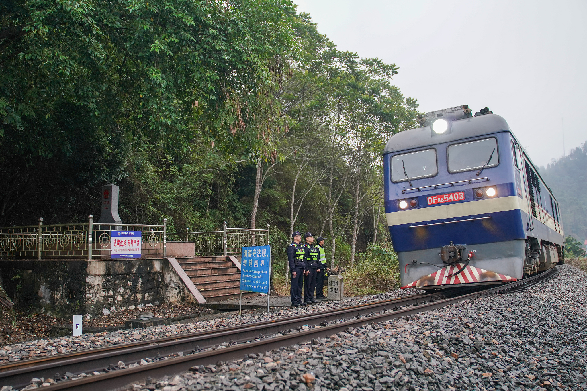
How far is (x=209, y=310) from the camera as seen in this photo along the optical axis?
981 cm

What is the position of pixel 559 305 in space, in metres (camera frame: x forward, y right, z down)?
(7.84, 5.00, 2.07)

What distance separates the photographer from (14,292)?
1018cm

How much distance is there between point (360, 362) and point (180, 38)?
7.73 metres

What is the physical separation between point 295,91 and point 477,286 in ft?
36.9

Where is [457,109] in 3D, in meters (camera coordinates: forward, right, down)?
(8.86, 3.49, -1.82)

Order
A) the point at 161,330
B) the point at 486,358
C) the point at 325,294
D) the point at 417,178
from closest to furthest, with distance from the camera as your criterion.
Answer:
the point at 486,358
the point at 161,330
the point at 417,178
the point at 325,294

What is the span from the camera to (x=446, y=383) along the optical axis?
149 inches

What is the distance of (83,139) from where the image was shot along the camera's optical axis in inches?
476

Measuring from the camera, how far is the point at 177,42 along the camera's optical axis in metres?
8.67

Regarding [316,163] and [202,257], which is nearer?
[202,257]

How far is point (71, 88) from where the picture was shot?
10.0m

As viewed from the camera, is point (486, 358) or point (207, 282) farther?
point (207, 282)

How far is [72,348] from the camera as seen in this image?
5371 mm

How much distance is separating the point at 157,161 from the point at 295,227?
845 cm

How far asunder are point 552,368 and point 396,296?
5283mm

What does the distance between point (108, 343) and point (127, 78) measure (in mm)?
7270

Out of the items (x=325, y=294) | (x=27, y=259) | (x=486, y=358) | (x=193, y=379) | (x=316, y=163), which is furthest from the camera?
(x=316, y=163)

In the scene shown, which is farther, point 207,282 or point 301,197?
point 301,197

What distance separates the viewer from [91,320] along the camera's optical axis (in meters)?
8.73

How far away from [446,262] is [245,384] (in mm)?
5999

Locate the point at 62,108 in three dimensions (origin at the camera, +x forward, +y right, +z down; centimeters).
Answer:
(1051, -582, -220)

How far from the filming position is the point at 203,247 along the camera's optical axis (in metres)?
13.8
